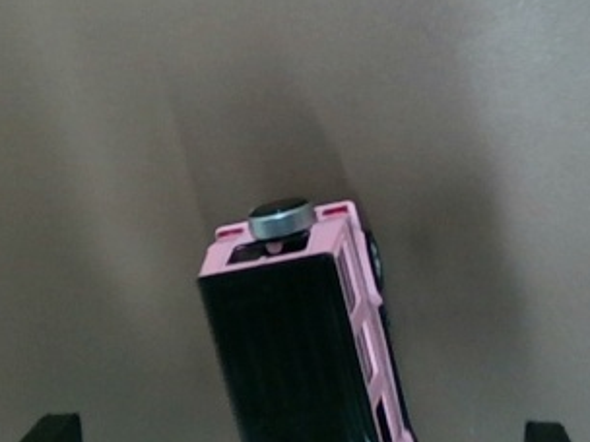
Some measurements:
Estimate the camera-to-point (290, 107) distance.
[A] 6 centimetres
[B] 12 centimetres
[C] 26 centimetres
C
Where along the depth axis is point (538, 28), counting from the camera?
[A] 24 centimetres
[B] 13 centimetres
A
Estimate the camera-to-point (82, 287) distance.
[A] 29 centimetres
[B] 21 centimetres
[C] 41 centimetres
A
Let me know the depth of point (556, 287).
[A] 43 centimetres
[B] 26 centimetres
B
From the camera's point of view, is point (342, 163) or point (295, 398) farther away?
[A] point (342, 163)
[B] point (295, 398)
A
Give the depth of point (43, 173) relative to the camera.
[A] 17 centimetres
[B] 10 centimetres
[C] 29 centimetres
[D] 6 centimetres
C
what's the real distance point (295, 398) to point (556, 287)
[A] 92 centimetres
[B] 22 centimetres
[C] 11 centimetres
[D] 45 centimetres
C
